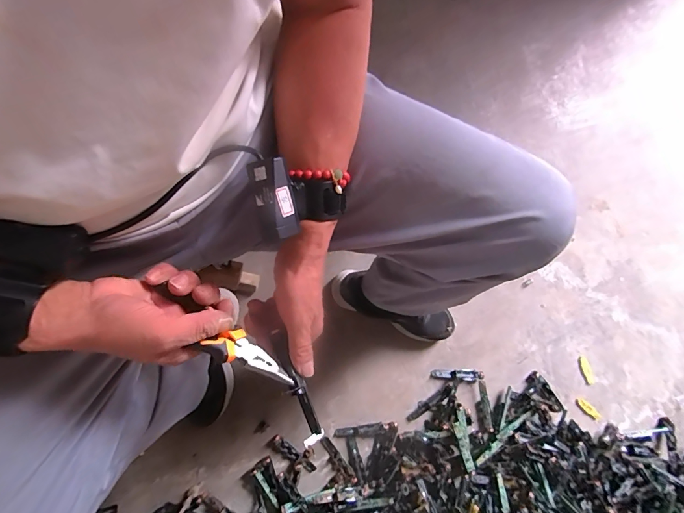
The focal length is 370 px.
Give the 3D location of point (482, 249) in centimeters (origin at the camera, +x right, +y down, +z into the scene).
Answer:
(13.7, -0.7, 36.0)

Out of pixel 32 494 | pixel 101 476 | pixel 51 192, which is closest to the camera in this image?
pixel 51 192

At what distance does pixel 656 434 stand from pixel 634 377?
0.113 metres

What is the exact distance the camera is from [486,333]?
2.606ft

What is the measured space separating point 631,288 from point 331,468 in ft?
2.482

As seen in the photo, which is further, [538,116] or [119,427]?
[538,116]

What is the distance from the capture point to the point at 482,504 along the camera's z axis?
708mm

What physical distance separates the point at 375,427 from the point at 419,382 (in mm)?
128

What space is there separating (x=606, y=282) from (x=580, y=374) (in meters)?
0.212

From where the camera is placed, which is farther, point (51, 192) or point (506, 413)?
point (506, 413)

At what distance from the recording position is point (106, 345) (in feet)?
0.909

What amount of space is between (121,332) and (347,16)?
0.982ft

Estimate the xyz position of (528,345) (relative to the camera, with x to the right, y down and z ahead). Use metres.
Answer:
(0.399, 0.191, 0.793)

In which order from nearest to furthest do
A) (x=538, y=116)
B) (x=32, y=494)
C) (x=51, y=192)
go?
1. (x=51, y=192)
2. (x=32, y=494)
3. (x=538, y=116)

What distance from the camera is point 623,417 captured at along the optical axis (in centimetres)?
77.5

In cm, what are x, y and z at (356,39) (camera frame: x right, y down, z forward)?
(1.2, -17.8, 30.3)

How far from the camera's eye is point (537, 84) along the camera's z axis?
0.883 m

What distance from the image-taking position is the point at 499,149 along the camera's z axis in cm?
35.3

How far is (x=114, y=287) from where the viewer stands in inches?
12.05

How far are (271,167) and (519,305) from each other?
0.690 meters

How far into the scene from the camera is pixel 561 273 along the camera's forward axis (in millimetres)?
816

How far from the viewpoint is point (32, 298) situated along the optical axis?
0.262 metres
